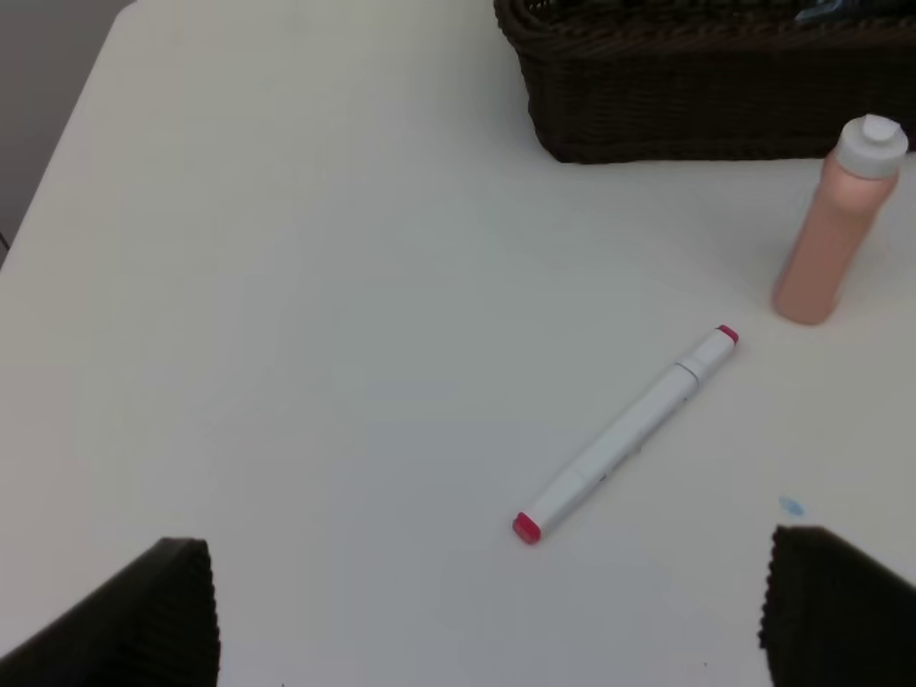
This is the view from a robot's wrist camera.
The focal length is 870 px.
Judged from the camera's view, is the sentence 'the pink bottle at <833, 231> is not on the gripper's left' false or true?
Answer: True
Gust hitting the pink bottle at <833, 231> on its outward-facing side: would it move left or right in the photo?
Answer: Left
If this photo were cut into a left photo and a right photo, which one, right or left, would the dark basket at <687, 100> mostly be missing from?
Answer: Left
Poking the dark basket at <687, 100> so it moves away from the image's vertical centre line: right or left side?
Answer: Left
